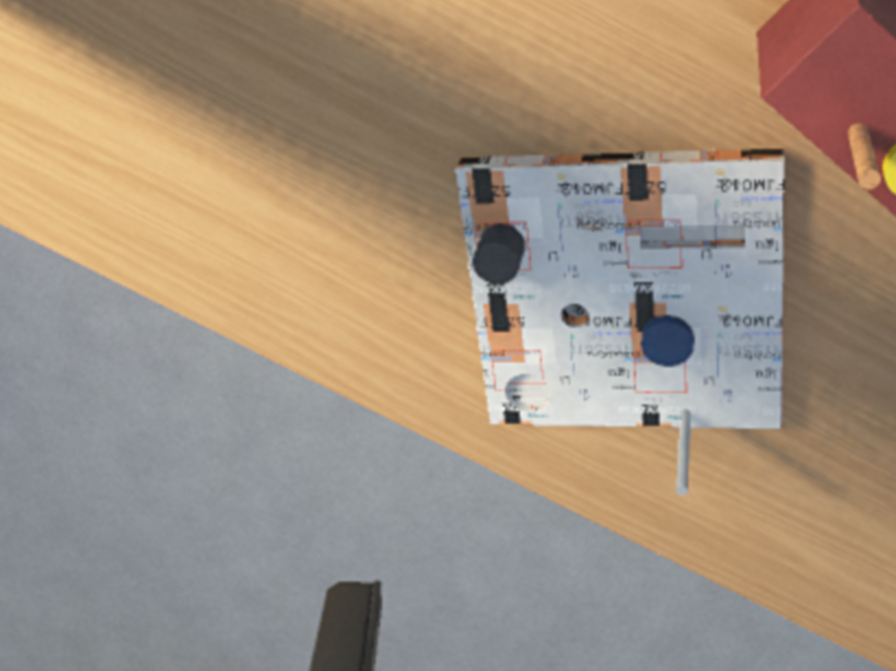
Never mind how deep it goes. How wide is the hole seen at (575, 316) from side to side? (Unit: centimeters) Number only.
1.4
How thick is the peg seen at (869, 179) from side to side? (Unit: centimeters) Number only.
0.7
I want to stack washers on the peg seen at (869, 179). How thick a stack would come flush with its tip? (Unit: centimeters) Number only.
3.9
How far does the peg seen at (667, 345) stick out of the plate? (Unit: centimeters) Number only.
0.7
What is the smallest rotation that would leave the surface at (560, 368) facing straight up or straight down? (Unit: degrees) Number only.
0
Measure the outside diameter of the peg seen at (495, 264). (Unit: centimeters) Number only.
2.2
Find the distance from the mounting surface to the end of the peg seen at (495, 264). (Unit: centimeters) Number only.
1.9
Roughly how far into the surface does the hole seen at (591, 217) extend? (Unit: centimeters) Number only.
0.4
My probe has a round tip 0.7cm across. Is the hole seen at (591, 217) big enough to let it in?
Yes
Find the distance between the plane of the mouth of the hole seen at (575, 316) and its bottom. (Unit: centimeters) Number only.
1.1
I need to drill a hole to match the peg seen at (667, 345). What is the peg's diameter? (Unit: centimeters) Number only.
2.5
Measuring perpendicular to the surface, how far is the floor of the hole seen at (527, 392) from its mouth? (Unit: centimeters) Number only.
0.6
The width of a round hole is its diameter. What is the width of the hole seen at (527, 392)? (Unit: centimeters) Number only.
2.3
